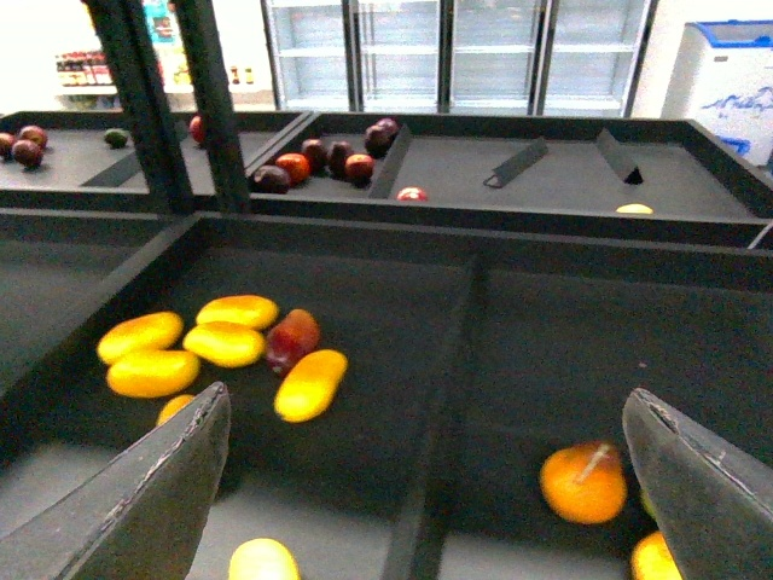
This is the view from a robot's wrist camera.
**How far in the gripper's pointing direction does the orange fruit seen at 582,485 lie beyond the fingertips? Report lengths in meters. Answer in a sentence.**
Projected onto the approach axis, the distance from the fingertips to the orange fruit seen at 582,485 comes to 0.229 meters.

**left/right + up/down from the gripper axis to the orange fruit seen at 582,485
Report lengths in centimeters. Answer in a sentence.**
The in-plane displacement from the gripper axis to the orange fruit seen at 582,485 amounts to 17.8 centimeters to the right and 31.4 centimeters down.

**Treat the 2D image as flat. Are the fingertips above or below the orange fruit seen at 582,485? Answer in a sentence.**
The fingertips appear above the orange fruit seen at 582,485 in the 2D image.

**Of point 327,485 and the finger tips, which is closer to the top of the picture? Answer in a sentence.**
The finger tips are closer to the top edge than point 327,485.

